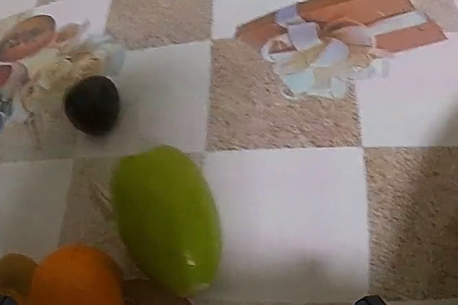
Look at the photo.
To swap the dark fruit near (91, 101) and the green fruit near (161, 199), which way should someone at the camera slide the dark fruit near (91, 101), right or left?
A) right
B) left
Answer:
A)
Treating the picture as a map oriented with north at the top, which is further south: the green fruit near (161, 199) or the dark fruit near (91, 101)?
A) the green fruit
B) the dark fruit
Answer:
A)
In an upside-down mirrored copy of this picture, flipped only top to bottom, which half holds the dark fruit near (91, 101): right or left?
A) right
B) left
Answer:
B)
